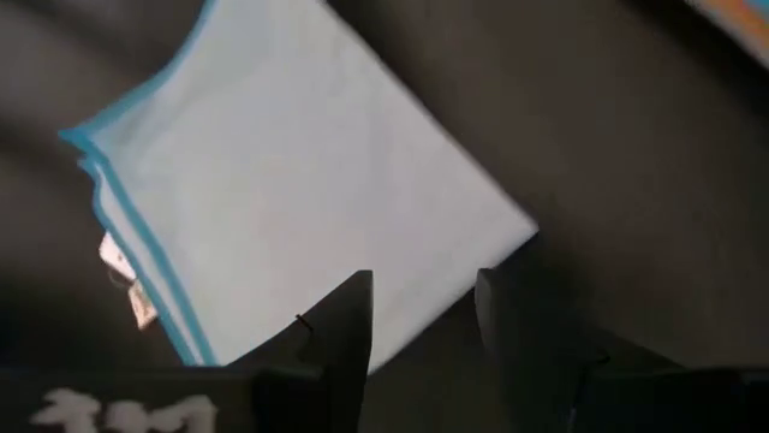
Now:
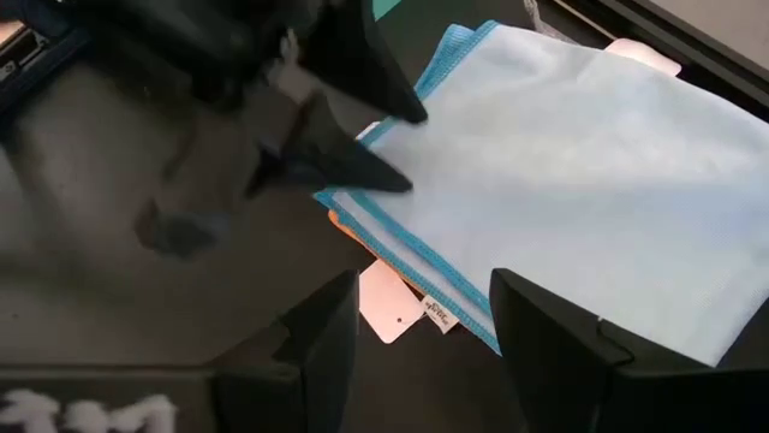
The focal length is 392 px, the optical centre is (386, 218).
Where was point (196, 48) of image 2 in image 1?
moved
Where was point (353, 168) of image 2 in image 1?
moved
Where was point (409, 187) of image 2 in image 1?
moved
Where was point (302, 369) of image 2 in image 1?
on the gripper
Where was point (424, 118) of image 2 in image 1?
moved
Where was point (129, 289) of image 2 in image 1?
out of view
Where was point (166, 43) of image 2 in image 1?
moved
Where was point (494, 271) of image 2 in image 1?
on the gripper
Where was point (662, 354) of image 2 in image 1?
on the gripper
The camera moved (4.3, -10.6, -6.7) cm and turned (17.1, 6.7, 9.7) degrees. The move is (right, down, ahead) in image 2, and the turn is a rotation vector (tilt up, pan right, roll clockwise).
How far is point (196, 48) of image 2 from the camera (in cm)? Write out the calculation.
In image 1: it moved, so can't triangulate
Estimated depth ~ 13.8 cm
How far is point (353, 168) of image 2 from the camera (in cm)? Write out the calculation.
In image 1: it moved, so can't triangulate
Estimated depth ~ 17.4 cm
